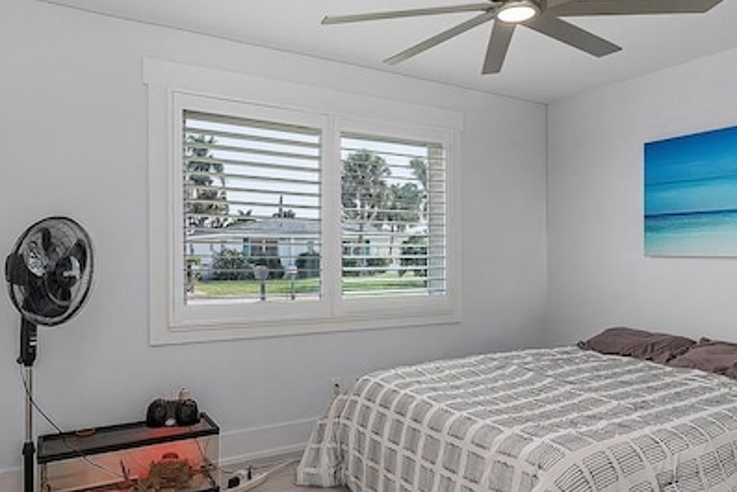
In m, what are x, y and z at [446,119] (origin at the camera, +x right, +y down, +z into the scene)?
(0.59, -0.93, 4.28)

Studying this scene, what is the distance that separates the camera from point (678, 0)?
1.96 meters

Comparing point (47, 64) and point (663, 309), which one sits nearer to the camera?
point (47, 64)

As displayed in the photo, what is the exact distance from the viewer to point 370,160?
403 centimetres

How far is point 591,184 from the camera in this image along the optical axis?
4.43m

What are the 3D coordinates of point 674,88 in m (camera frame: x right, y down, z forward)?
(2.08, -1.07, 3.82)

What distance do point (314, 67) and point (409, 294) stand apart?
65.7 inches

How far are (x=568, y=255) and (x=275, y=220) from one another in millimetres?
2407

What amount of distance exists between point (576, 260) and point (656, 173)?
949 millimetres

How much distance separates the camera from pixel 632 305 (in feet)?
13.4

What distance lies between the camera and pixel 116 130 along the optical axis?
3.24 m

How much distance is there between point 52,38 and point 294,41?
1.26m

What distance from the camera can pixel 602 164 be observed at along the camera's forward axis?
4.34 meters

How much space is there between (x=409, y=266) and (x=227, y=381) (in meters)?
1.47

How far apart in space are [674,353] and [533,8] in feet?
7.70

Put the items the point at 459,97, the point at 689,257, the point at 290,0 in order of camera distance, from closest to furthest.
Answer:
the point at 290,0
the point at 689,257
the point at 459,97

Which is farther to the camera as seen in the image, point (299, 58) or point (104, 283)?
point (299, 58)

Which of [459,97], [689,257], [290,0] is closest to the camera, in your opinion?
[290,0]

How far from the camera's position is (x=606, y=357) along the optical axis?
355 centimetres

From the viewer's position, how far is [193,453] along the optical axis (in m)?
3.18

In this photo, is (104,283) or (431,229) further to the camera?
(431,229)

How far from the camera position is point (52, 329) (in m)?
3.07

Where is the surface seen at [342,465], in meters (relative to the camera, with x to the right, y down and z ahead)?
(-0.13, 1.15, 3.06)
